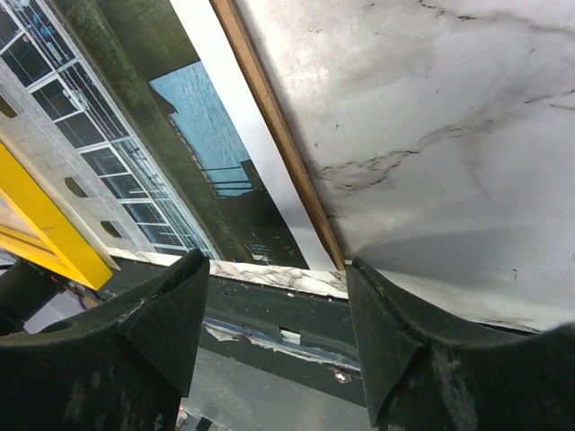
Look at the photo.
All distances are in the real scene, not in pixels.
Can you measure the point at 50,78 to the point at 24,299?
~37.5 centimeters

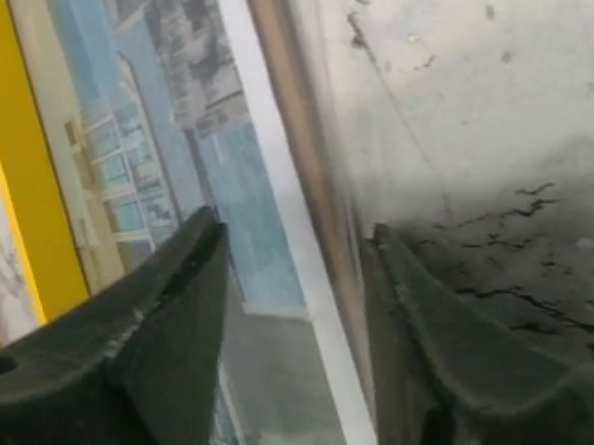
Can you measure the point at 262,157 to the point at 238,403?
~8.9 centimeters

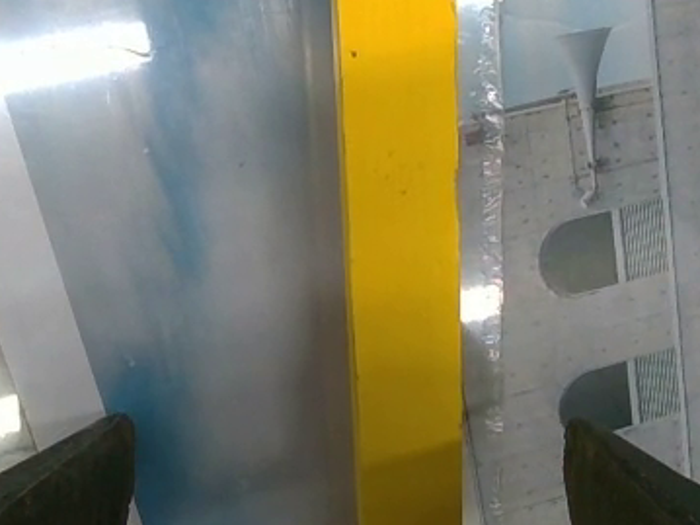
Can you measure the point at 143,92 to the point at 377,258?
~5.4 centimeters

